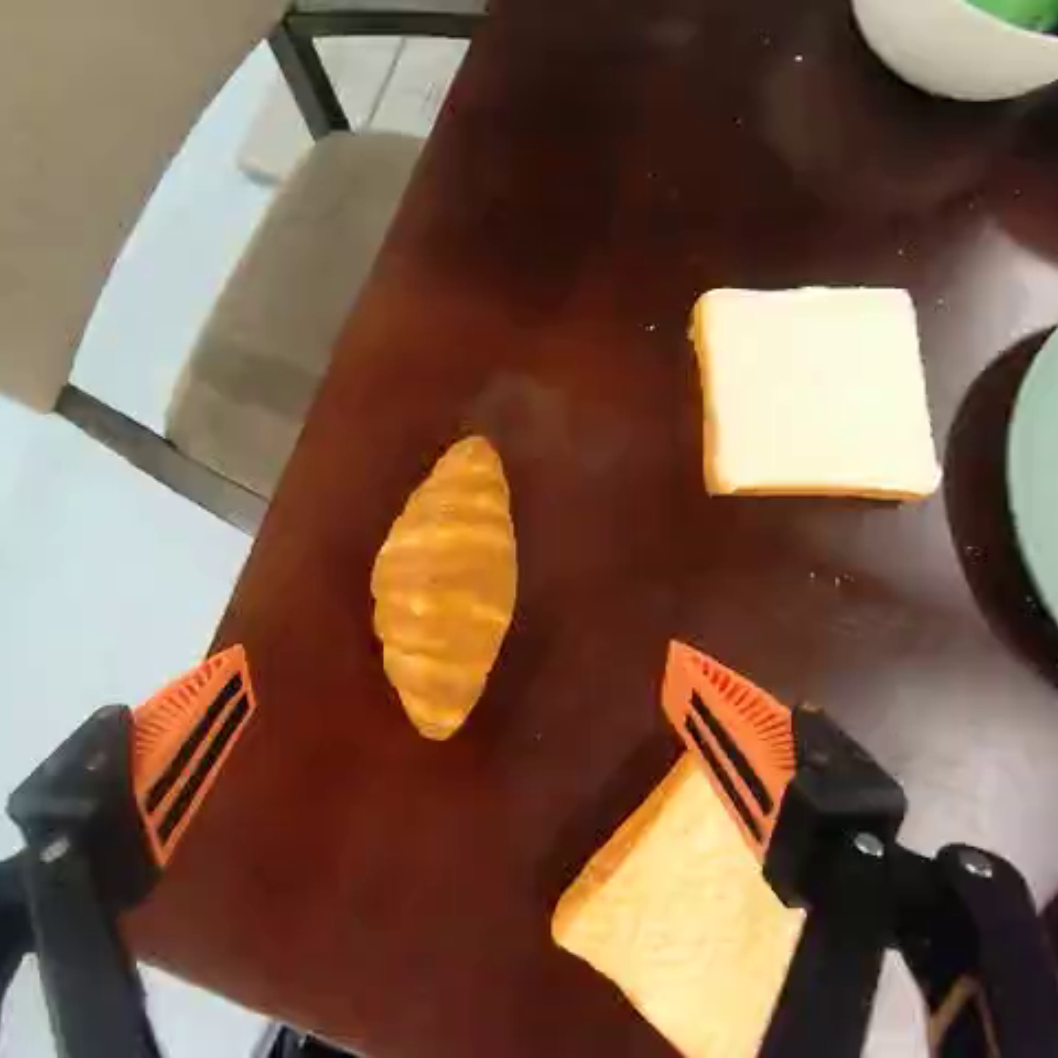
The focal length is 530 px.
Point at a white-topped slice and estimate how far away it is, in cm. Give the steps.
Position in the image: (812, 395)
Endpoints: (701, 397), (926, 391)
Apparent size = sqrt((926 - 701)**2 + (397 - 391)**2) = 225 px
Actual size ~ 11.6 cm
Depth = focal length * actual size / apparent size = 530 * 11.6 / 225 = 27.3 cm
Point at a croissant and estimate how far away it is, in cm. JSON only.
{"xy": [448, 587], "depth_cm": 22.8}
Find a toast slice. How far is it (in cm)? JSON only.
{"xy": [702, 913], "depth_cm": 23.2}
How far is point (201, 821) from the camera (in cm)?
25.8
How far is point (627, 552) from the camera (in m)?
0.276
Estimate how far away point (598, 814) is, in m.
0.256
